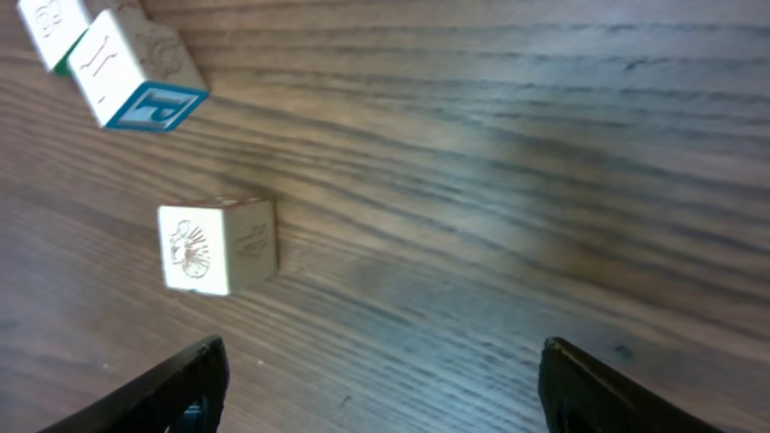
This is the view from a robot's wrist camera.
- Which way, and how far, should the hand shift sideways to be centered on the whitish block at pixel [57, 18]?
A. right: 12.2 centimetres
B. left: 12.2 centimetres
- B. left: 12.2 centimetres
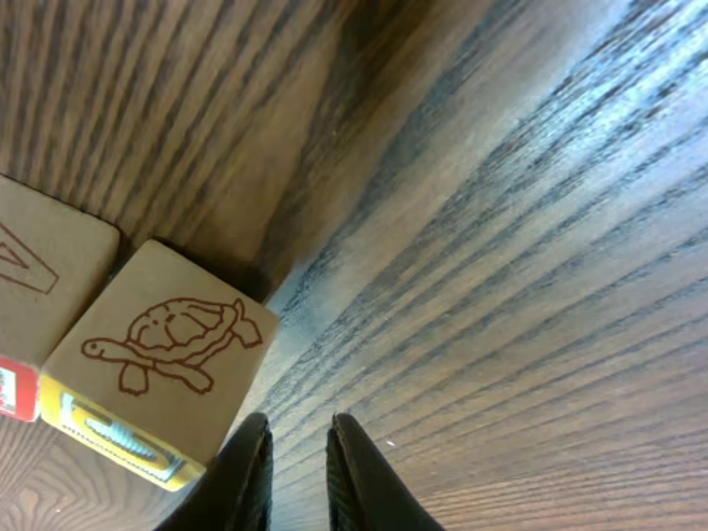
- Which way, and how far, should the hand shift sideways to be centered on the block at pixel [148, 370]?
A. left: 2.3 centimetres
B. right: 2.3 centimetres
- A. left: 2.3 centimetres
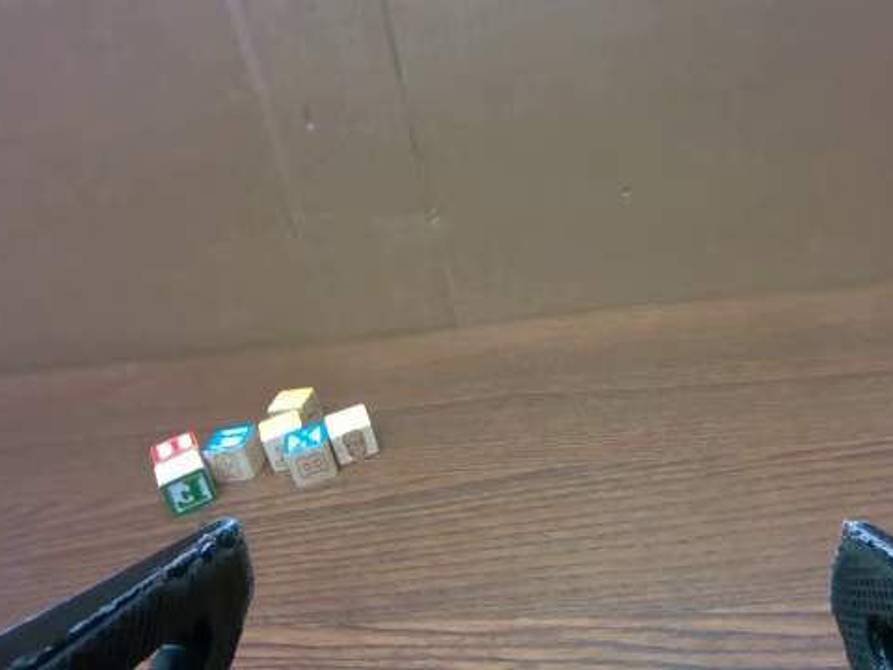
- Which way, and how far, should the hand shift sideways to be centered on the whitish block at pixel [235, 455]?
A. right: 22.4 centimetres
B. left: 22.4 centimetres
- B. left: 22.4 centimetres
